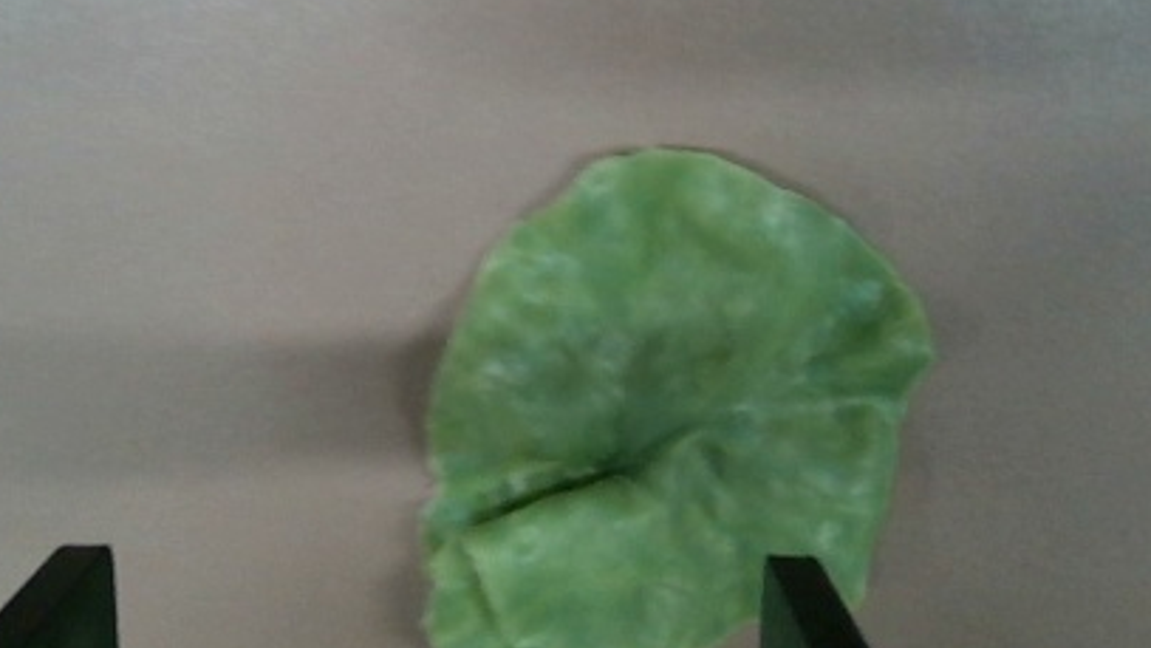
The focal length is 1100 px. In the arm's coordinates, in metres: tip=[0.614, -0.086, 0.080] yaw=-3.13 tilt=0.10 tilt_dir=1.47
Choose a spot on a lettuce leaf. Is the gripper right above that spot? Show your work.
Lettuce leaf: pixel (680, 366)
Going straight down, the gripper lands at: (466, 410)
Gap right in the picture ≈ 0.046 m
Gap up in the picture ≈ 0.009 m
Picture right, in the arm's axes = (cos(yaw), sin(yaw)) = (cos(-3.13), sin(-3.13)) = (-1.000, -0.012)
Picture up, in the arm's axes = (-sin(yaw), cos(yaw)) = (0.012, -1.000)
Move = gap right * picture right + gap up * picture up = 0.046 * (-1.000, -0.012) + 0.009 * (0.012, -1.000) = (-0.046, -0.010) m
Target = tip + move = (0.614, -0.086) + (-0.046, -0.010) = (0.568, -0.096) m
Distance to move = sqrt((-0.046)^2 + (-0.010)^2) = 0.047 m
Lined up (within 0.02 m)? 0.047 >= 0.02, so no
